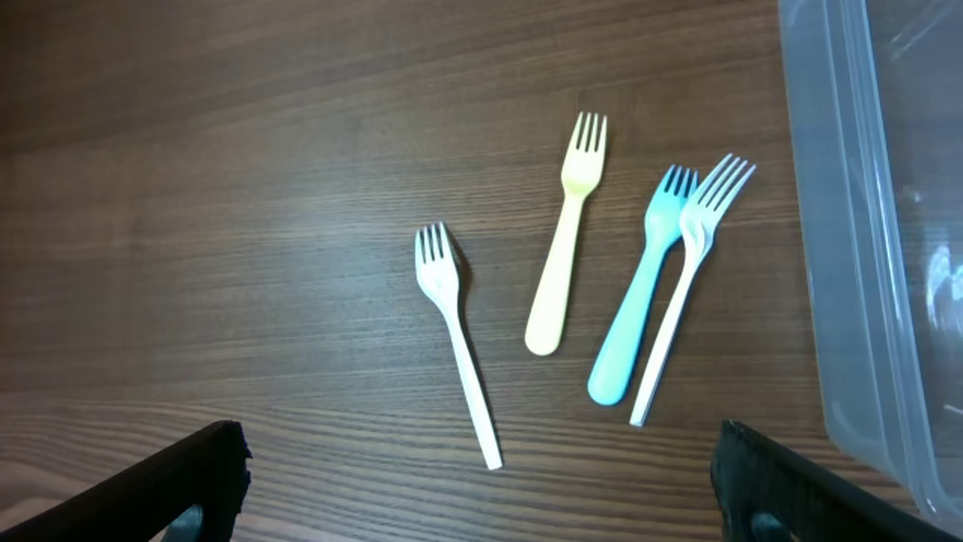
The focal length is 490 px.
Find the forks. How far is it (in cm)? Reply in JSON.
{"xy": [565, 241], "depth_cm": 31.7}
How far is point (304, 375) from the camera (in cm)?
35.3
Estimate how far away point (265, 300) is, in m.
0.371
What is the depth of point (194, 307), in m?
0.385
